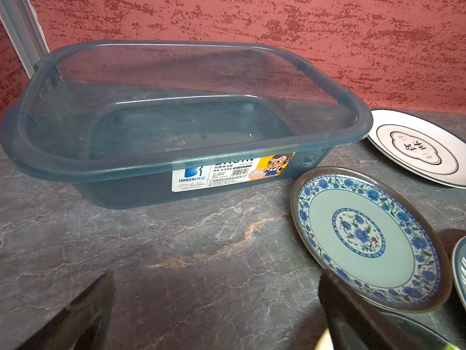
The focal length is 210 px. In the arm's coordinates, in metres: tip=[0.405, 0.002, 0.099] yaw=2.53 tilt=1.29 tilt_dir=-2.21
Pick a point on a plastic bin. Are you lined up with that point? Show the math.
Plastic bin: at (128, 172)
Going straight down, the gripper lands at: (202, 331)
Gap right in the picture ~ -0.059 m
Gap up in the picture ~ 0.069 m
Picture right, in the arm's axes = (cos(yaw), sin(yaw)) = (cos(2.53), sin(2.53)) = (-0.819, 0.574)
Picture up, in the arm's axes = (-sin(yaw), cos(yaw)) = (-0.574, -0.819)
Move = gap right * picture right + gap up * picture up = -0.059 * (-0.819, 0.574) + 0.069 * (-0.574, -0.819) = (0.009, -0.090) m
Goal = tip + move = (0.405, 0.002) + (0.009, -0.090) = (0.414, -0.088) m
Distance to move = sqrt(0.009**2 + (-0.090)**2) = 0.090 m
Lined up (within 0.02 m)? 0.090 >= 0.02, so no
